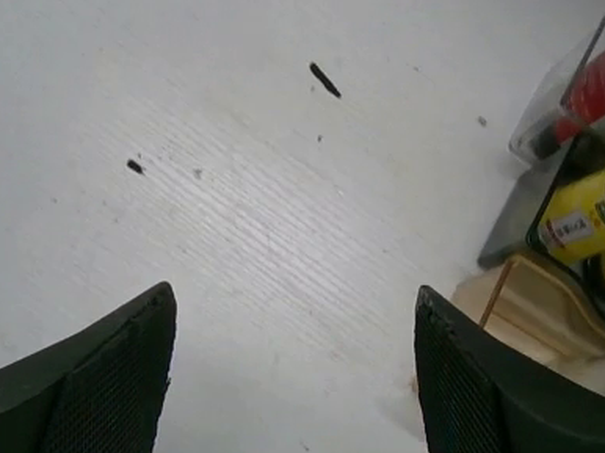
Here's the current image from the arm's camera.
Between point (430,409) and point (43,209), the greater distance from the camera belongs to point (43,209).
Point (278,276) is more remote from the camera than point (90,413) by 25.5cm.
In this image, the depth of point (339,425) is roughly 33.8cm.
